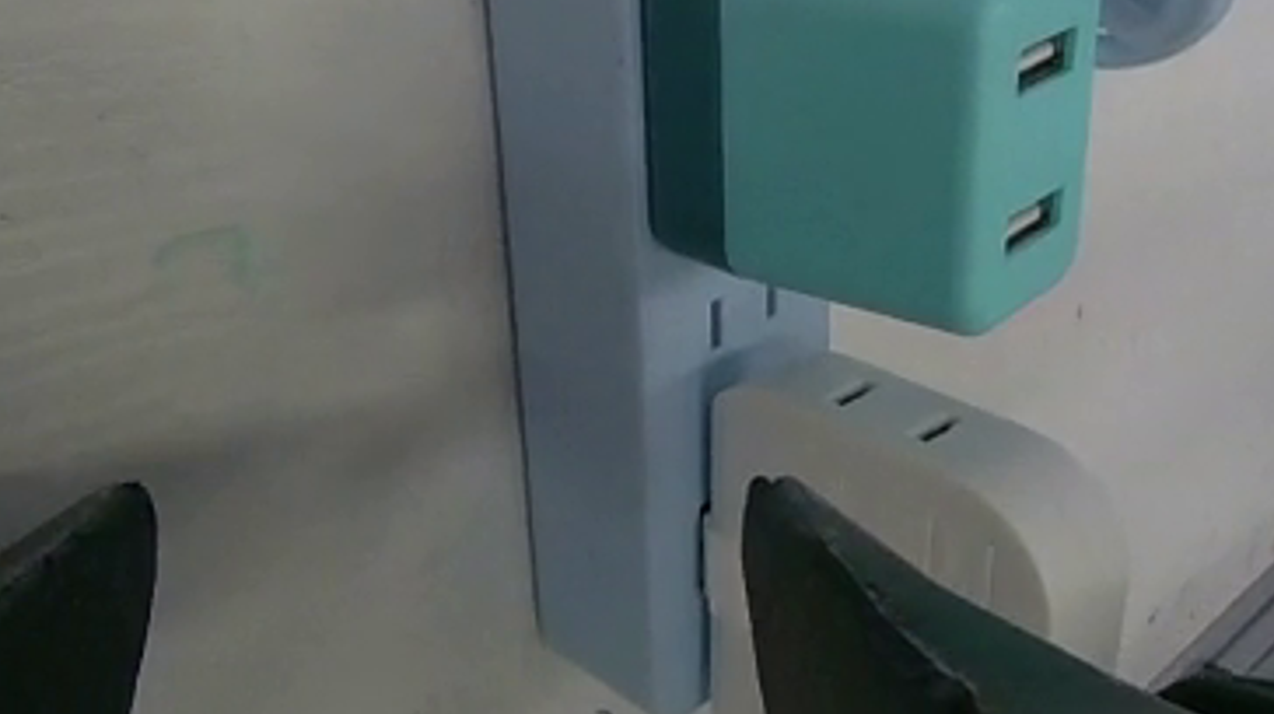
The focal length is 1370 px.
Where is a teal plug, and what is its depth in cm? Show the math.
Pixel: (866, 82)
Edges: (644, 95), (1086, 140)
Span in pixels = √((1086 - 644)² + (140 - 95)²) = 444 px
Actual span ≈ 5.1 cm
Distance = focal length × actual span / span in pixels = 1370 × 5.1 / 444 = 15.7 cm
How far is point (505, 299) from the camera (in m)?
0.196
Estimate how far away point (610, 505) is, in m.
0.195
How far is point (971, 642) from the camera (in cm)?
9.8
